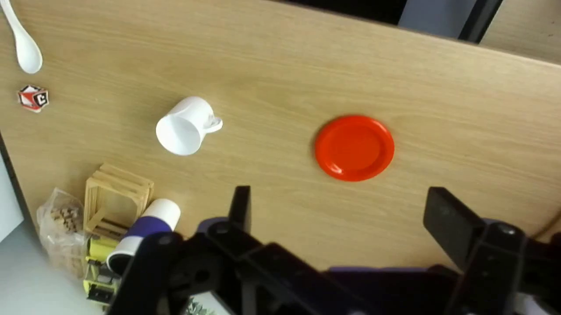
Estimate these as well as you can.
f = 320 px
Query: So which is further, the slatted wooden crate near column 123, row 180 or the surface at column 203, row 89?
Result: slatted wooden crate near column 123, row 180
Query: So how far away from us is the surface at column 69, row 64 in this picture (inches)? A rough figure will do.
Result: 21
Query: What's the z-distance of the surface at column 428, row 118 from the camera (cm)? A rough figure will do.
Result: 52
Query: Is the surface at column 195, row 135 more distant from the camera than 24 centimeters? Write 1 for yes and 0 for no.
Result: 1
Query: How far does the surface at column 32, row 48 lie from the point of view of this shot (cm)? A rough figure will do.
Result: 53
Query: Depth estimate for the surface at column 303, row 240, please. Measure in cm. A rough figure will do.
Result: 72
